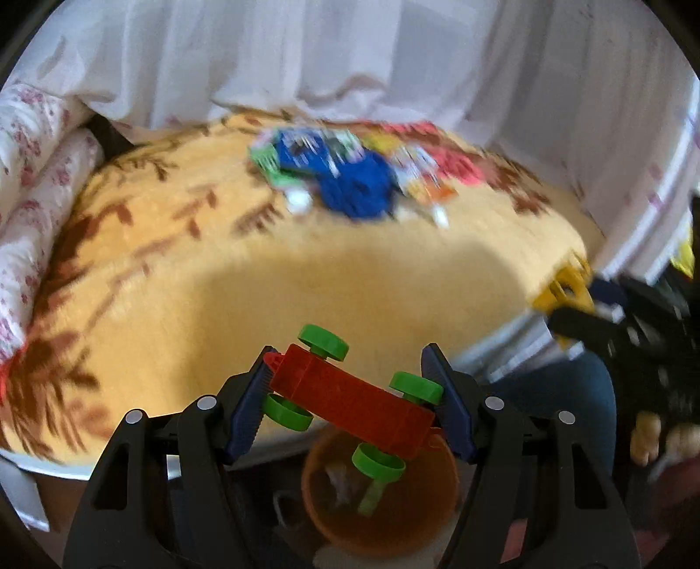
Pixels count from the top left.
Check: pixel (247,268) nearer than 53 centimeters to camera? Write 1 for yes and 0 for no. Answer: 1
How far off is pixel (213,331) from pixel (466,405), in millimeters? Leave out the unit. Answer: 173
